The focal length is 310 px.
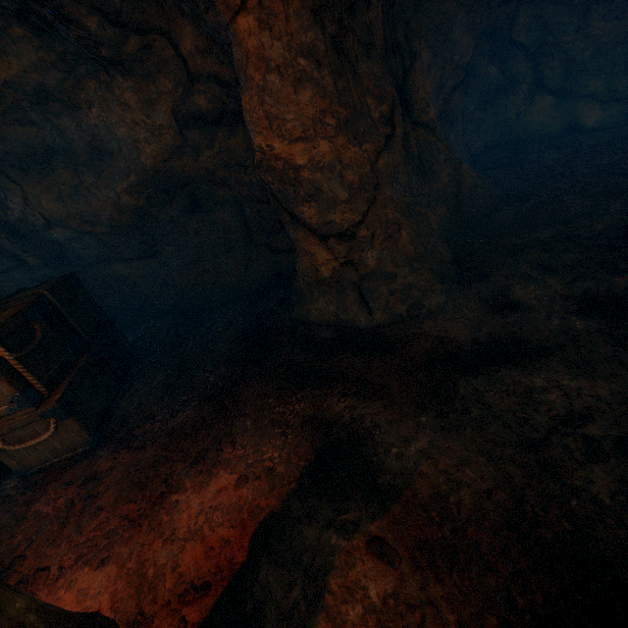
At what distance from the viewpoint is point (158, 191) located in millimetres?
5637

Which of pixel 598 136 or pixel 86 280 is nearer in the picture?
pixel 86 280

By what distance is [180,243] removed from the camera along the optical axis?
241 inches

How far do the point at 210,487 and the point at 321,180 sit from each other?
334 cm

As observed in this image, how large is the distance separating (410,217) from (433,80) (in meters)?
4.16

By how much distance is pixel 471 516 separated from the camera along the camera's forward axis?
2068 millimetres

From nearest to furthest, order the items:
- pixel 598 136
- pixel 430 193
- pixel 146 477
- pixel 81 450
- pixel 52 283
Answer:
pixel 146 477
pixel 81 450
pixel 52 283
pixel 430 193
pixel 598 136

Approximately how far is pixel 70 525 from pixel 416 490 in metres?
3.23

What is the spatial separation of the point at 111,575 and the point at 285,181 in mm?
4113

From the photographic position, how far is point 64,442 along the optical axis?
3703mm

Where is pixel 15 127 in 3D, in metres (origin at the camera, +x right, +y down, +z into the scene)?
(-5.14, -3.22, 5.40)

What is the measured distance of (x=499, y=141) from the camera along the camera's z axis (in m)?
9.60

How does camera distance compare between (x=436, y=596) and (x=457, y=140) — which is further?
(x=457, y=140)

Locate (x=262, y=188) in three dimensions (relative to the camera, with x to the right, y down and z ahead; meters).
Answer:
(-0.81, -1.97, 4.93)

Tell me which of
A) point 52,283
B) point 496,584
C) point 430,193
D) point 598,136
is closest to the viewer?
point 496,584

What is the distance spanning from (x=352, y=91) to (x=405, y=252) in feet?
6.18

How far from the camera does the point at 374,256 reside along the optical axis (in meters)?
3.87

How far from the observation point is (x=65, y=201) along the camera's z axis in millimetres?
5648

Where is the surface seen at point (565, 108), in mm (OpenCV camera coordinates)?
(6920, -5652, 8633)

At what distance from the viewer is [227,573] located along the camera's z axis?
7.37 feet

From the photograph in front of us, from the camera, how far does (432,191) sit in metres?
5.68

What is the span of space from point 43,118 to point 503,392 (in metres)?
7.78

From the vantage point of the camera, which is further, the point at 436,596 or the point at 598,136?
the point at 598,136
